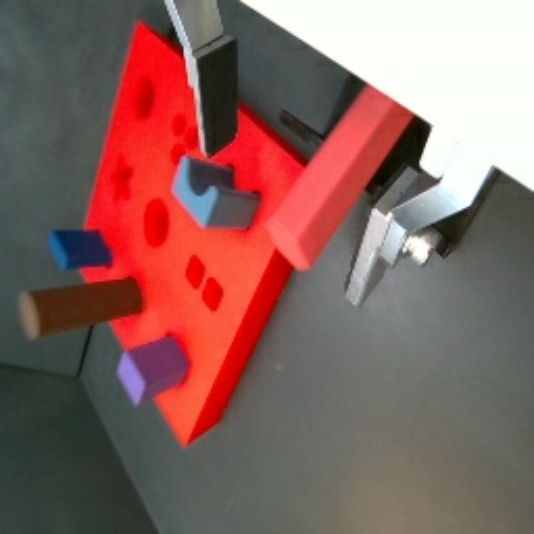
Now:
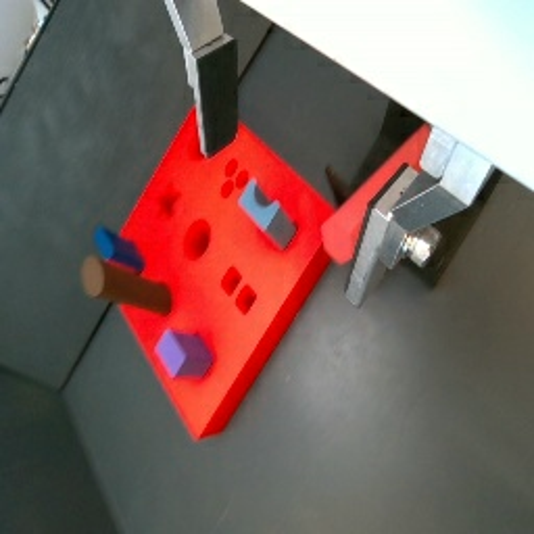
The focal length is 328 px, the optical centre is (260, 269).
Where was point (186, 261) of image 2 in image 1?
[149, 250]
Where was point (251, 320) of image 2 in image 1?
[221, 318]
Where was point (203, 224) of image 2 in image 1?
[159, 203]
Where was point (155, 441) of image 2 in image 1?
[160, 427]
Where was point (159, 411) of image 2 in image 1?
hidden
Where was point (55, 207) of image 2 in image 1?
[16, 208]
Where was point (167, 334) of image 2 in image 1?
[126, 357]
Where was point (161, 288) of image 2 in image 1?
[126, 289]
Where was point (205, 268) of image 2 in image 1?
[168, 257]
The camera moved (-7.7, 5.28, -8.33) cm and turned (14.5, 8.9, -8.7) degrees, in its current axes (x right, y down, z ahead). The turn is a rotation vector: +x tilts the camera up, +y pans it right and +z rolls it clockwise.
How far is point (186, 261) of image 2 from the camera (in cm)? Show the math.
Same point in image 1: (149, 250)
Lens distortion: small
With the camera's turn undone = (149, 250) rotated by (-14.5, -8.9, 8.7) degrees = (85, 313)
Shift in x = 85 - 186 = -101 px
Pixels from centre = 85 - 260 = -175 px
Depth = (focal length * move right - pixels from centre * move ahead) / shift = (328 * (-7.7) - (-175) * (-8.33)) / (-101) = (-2525.6 - 1457.75) / (-101) = -3983.35 / (-101) = 39.4 cm
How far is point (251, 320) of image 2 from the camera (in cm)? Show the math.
Same point in image 1: (221, 318)
Lens distortion: small, but non-square pixels can throw off triangulation
Depth by eye ≈ 34.2 cm
